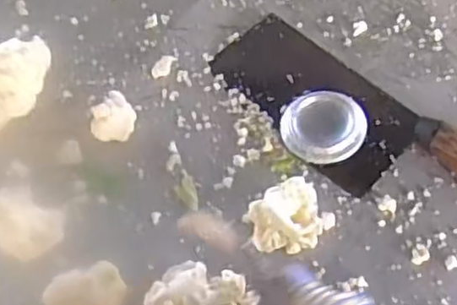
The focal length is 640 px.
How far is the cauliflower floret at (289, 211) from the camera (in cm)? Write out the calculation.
Edges: (251, 242), (317, 199)
Physical span ~ 5.4 cm
Span in pixels = sqrt((317 - 251)**2 + (242 - 199)**2) = 79 px
Distance = focal length * physical span / span in pixels = 640 * 5.4 / 79 = 43.7 cm
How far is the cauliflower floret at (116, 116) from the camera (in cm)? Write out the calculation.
Edges: (113, 90), (113, 141)
Physical span ~ 3.8 cm
Span in pixels = 141 - 90 = 51 px
Distance = focal length * physical span / span in pixels = 640 * 3.8 / 51 = 47.7 cm
